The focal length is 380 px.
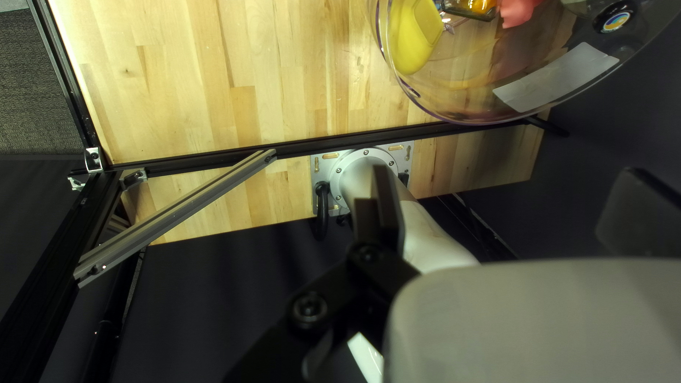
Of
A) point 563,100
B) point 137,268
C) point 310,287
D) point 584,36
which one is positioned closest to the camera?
point 310,287

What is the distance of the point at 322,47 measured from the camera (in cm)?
54.1

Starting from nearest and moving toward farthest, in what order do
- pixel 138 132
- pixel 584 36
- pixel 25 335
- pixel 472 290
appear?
1. pixel 472 290
2. pixel 25 335
3. pixel 584 36
4. pixel 138 132

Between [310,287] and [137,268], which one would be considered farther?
[137,268]

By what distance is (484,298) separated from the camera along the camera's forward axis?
0.07m

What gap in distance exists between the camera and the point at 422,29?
1.348 ft

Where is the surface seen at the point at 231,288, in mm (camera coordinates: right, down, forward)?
(-230, 214, 816)

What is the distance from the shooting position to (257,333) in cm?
72.1

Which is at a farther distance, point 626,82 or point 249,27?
point 626,82

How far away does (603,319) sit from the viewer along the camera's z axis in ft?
0.22

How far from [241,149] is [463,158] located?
1.341 ft

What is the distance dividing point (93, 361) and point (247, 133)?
0.48 meters

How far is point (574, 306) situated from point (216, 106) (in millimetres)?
539

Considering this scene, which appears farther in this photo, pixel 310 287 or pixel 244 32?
pixel 244 32

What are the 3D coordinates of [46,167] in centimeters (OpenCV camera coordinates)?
(-96.3, -7.3, 124.5)

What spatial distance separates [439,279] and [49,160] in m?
1.59

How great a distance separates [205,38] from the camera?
1.618 ft

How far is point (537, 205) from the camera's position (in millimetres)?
778

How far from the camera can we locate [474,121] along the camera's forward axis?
419 millimetres

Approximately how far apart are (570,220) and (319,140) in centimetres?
50.1

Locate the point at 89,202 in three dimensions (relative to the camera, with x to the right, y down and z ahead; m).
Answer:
(-0.304, 0.016, 0.462)

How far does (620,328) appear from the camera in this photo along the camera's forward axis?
6.5 cm

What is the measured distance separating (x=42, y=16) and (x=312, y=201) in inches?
17.30
